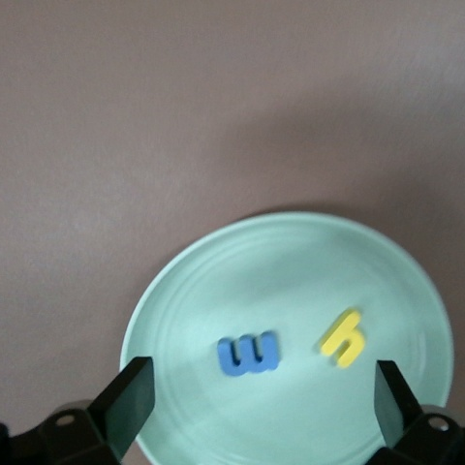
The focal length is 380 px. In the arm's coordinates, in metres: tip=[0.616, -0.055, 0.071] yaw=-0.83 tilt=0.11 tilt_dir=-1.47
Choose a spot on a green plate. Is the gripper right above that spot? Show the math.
Green plate: at (281, 273)
Where the gripper would land: (263, 317)
Offset right in the picture ≈ 0.012 m
Offset up in the picture ≈ 0.028 m
Picture right, in the arm's axes = (cos(yaw), sin(yaw)) = (cos(-0.83), sin(-0.83)) = (0.675, -0.738)
Picture up, in the arm's axes = (-sin(yaw), cos(yaw)) = (0.738, 0.675)
Move = offset right · picture right + offset up · picture up = 0.012 · (0.675, -0.738) + 0.028 · (0.738, 0.675) = (0.029, 0.010) m
Target = tip + move = (0.616, -0.055) + (0.029, 0.010) = (0.645, -0.045) m
Distance to move = √(0.029² + 0.010²) = 0.031 m
Lined up (within 0.02 m)? 0.031 ≥ 0.02, so no
